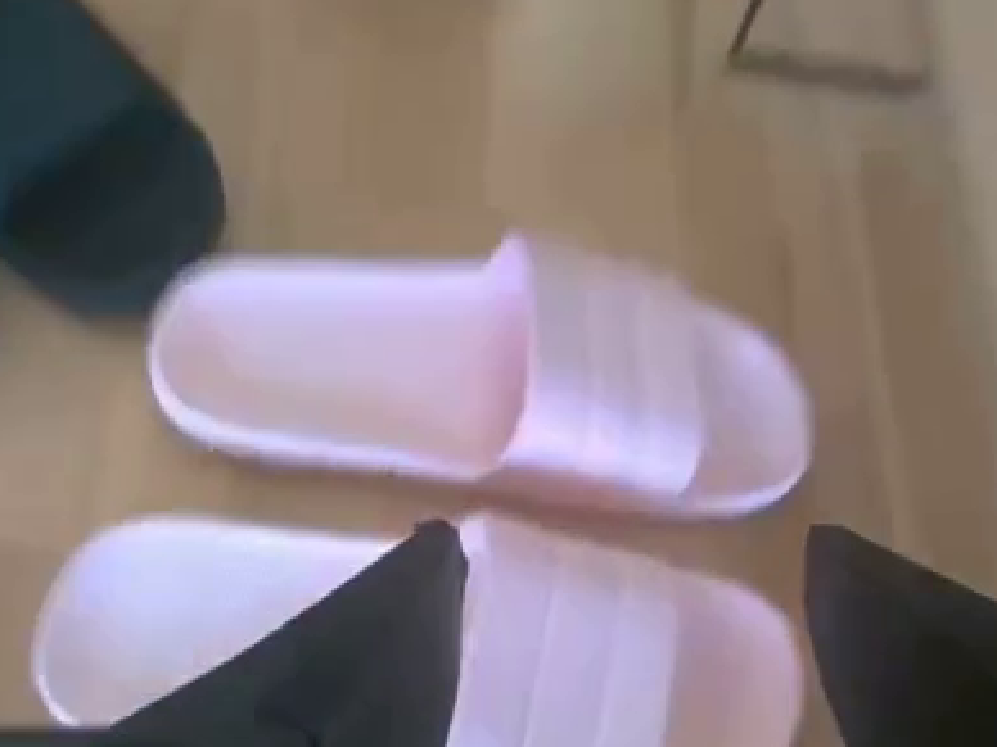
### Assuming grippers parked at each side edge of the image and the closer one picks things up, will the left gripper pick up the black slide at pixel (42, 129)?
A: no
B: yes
B

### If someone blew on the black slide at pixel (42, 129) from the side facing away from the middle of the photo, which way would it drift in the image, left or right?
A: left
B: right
B

